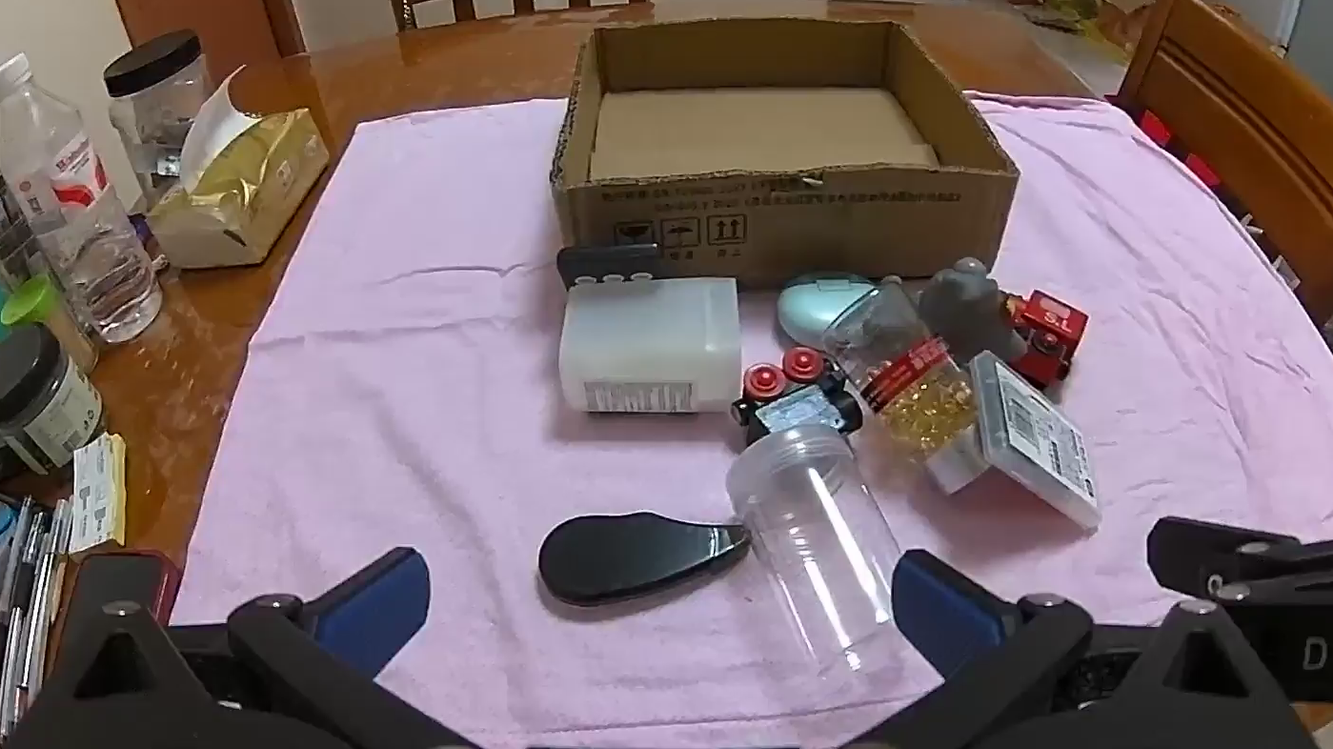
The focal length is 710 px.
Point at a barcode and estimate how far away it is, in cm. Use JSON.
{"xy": [603, 397], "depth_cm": 32.8}
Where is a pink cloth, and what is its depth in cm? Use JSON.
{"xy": [396, 406], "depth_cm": 35.3}
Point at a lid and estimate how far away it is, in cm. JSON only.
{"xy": [170, 53], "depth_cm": 41.5}
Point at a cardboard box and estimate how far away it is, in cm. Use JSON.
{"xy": [767, 149], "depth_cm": 47.0}
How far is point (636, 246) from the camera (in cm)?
33.4
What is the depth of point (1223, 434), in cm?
31.0
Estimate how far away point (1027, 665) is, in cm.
7.2
